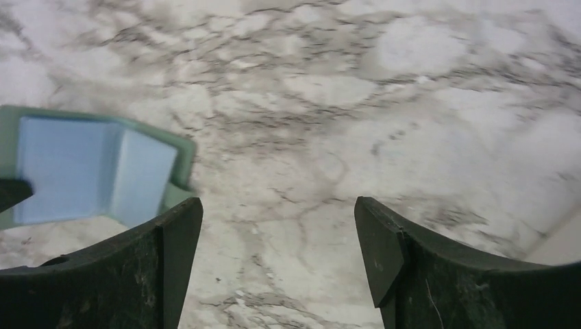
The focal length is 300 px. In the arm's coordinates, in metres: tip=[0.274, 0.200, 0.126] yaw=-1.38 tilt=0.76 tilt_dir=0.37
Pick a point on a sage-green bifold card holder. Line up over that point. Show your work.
Sage-green bifold card holder: pixel (103, 164)
Going straight down, the gripper lands at: (305, 170)
Offset right in the picture: about -0.186 m
Offset up in the picture: about 0.004 m
Picture right, in the arm's axes = (cos(yaw), sin(yaw)) = (cos(-1.38), sin(-1.38)) = (0.190, -0.982)
Picture up, in the arm's axes = (-sin(yaw), cos(yaw)) = (0.982, 0.190)
Move = offset right * picture right + offset up * picture up = -0.186 * (0.190, -0.982) + 0.004 * (0.982, 0.190) = (-0.031, 0.183) m
New position = tip + move = (0.274, 0.200) + (-0.031, 0.183) = (0.243, 0.383) m
Length of the move = sqrt((-0.031)^2 + 0.183^2) = 0.186 m
Lined up before moving (within 0.02 m)? 0.186 >= 0.02, so no
